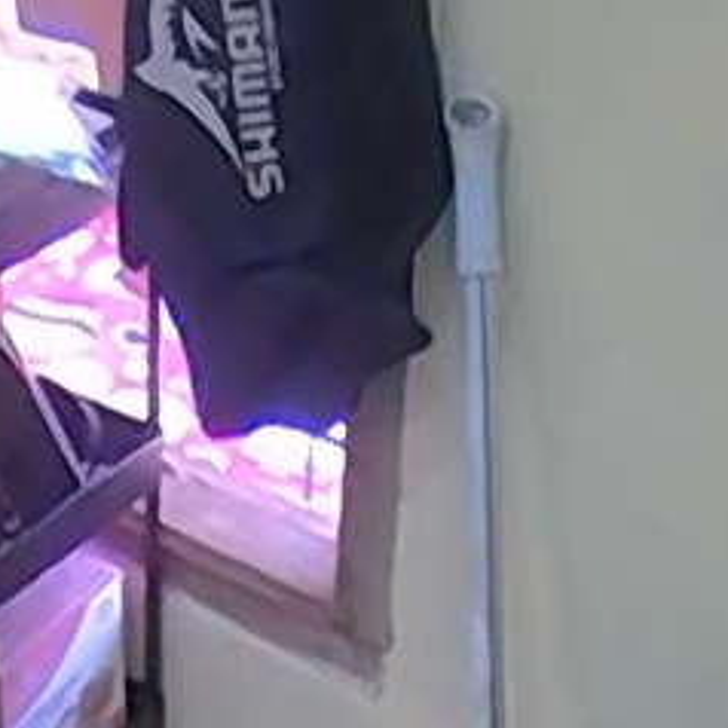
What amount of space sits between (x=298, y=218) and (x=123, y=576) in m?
0.44

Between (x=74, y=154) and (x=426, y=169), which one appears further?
(x=74, y=154)

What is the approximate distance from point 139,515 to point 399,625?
0.771 feet

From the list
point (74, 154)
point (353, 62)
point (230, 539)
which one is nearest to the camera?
point (353, 62)

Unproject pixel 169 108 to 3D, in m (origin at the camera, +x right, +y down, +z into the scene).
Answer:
(-0.109, -0.143, 1.033)

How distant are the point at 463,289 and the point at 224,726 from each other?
0.55 meters

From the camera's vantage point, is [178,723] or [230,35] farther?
[178,723]

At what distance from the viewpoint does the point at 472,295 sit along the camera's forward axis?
3.467 ft

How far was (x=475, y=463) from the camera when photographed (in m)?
1.10

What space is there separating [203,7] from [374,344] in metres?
0.21

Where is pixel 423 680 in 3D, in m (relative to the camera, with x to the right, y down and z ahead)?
(0.040, 0.208, 1.255)

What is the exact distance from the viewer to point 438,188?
1.04 metres

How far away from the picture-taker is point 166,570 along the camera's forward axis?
4.576ft

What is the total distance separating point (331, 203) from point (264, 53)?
8.9 cm

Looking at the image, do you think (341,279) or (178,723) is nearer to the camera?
(341,279)

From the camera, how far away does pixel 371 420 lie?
1206mm

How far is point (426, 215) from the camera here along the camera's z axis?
103.3 cm

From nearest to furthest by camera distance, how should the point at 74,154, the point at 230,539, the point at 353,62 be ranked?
the point at 353,62, the point at 74,154, the point at 230,539

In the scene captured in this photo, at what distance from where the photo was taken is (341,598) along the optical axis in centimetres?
133.0

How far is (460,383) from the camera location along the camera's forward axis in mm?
1088

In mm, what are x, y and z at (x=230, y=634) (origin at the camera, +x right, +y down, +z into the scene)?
(-97, 196, 1385)

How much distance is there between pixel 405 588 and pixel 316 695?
176mm

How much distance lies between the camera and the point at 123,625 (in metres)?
1.40
